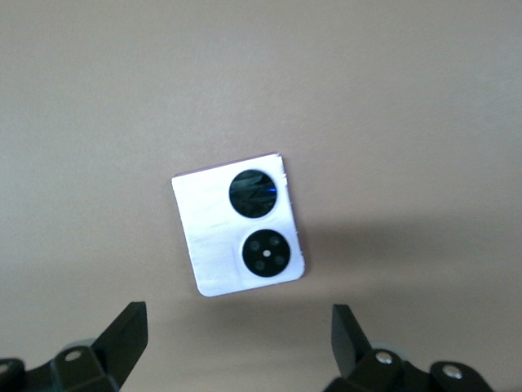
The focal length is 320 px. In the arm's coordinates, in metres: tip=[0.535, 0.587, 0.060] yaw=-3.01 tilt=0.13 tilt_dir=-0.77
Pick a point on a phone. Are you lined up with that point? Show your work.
Phone: pixel (238, 235)
Where the gripper would land: (252, 286)
Offset right in the image ≈ -0.009 m
Offset up in the image ≈ 0.033 m
Image right, in the arm's axes = (cos(yaw), sin(yaw)) = (cos(-3.01), sin(-3.01)) = (-0.991, -0.131)
Image up, in the arm's axes = (-sin(yaw), cos(yaw)) = (0.131, -0.991)
Move = offset right · image right + offset up · image up = -0.009 · (-0.991, -0.131) + 0.033 · (0.131, -0.991) = (0.013, -0.032) m
Goal = tip + move = (0.535, 0.587) + (0.013, -0.032) = (0.548, 0.555) m
Distance to move = √(0.013² + (-0.032)²) = 0.035 m
Lined up (within 0.02 m)? 0.035 ≥ 0.02, so no
